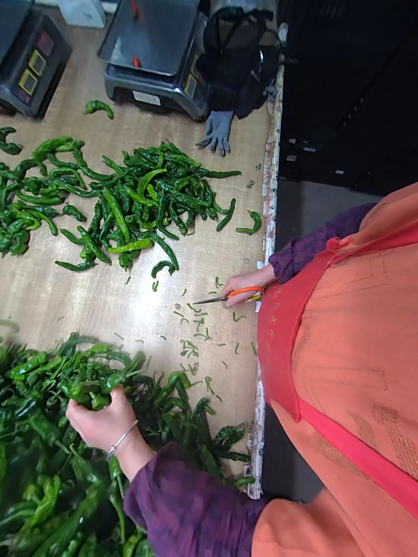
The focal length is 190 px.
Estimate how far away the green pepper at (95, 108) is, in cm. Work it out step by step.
Opposite edges: (84, 108), (113, 114)
True span ~ 10.3 cm
Span in the image = sqrt((113 - 84)**2 + (114 - 108)**2) = 30 px
Depth = focal length * true span / span in the image = 190 * 10.3 / 30 = 65.2 cm
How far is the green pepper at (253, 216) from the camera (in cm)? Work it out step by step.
Opposite edges: (256, 211), (240, 233)
True span ~ 8.2 cm
Span in the image = sqrt((256 - 240)**2 + (233 - 211)**2) = 27 px
Depth = focal length * true span / span in the image = 190 * 8.2 / 27 = 57.7 cm
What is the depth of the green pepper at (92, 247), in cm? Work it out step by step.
Opposite edges: (78, 226), (110, 265)
True span ~ 14.6 cm
Span in the image = sqrt((110 - 78)**2 + (265 - 226)**2) = 50 px
Depth = focal length * true span / span in the image = 190 * 14.6 / 50 = 55.5 cm
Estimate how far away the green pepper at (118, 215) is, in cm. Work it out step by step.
Opposite edges: (104, 188), (129, 242)
True span ~ 16.9 cm
Span in the image = sqrt((129 - 104)**2 + (242 - 188)**2) = 60 px
Depth = focal length * true span / span in the image = 190 * 16.9 / 60 = 53.5 cm
